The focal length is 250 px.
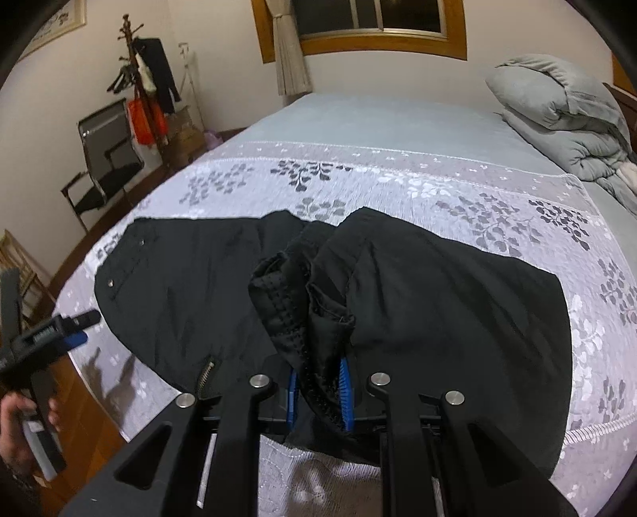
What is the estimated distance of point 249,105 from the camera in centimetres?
191.9

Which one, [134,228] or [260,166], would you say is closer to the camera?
[134,228]

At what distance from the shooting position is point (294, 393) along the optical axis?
7.5 centimetres

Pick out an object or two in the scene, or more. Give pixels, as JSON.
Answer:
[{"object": "black padded pants", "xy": [438, 302]}, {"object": "folded grey duvet", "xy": [565, 115]}]

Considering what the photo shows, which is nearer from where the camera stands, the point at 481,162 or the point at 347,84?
the point at 481,162

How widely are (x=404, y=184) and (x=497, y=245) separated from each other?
22.1 cm

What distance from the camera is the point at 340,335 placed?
8.9 centimetres

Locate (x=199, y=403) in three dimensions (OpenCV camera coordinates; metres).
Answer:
(-0.038, 0.042, 0.064)

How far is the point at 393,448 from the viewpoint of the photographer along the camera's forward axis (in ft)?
0.15

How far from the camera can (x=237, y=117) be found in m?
2.05

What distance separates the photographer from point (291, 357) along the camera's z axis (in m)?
0.09

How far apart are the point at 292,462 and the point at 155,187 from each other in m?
2.38

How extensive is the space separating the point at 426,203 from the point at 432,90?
1.71 m

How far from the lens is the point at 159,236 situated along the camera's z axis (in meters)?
0.32

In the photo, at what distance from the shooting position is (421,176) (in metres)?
0.47

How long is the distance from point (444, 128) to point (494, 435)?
0.97 meters

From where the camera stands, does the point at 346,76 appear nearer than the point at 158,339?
No

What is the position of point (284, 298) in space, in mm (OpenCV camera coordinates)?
(-12, 9, 85)
